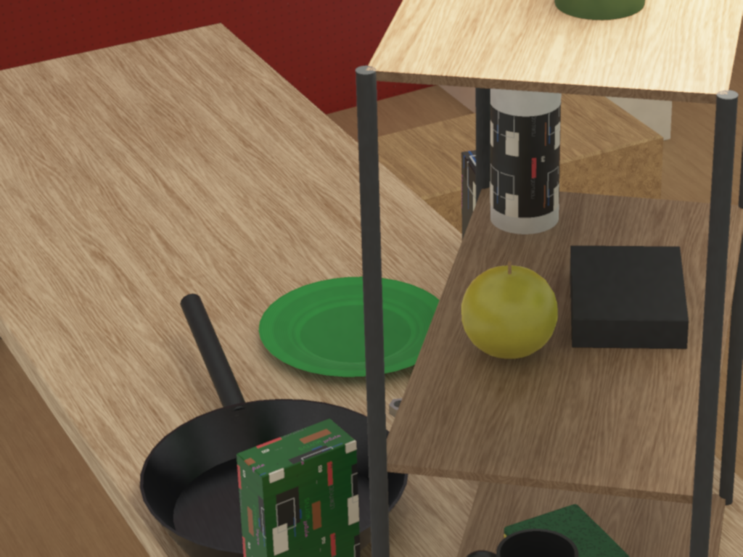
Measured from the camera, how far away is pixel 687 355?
1.57m

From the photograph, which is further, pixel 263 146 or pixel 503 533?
pixel 263 146

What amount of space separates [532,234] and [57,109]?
1.09 meters

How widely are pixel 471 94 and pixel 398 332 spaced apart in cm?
237.5

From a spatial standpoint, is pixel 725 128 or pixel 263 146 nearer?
pixel 725 128

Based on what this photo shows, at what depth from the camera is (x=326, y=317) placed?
221.6 centimetres

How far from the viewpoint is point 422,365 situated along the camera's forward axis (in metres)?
1.57

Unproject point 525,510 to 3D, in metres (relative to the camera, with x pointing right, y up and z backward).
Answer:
(0.138, -0.207, -1.910)

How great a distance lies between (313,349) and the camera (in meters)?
2.16

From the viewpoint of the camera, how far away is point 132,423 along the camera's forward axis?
2.06m

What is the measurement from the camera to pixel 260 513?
1.69 m

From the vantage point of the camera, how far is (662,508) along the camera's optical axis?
6.258ft

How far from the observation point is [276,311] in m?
2.21

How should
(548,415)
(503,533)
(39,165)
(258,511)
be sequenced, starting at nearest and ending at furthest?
(548,415) → (258,511) → (503,533) → (39,165)

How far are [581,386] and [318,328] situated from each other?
68.6cm

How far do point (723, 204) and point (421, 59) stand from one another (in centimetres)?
20.8

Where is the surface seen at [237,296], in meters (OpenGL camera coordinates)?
(-0.142, -0.020, -2.265)
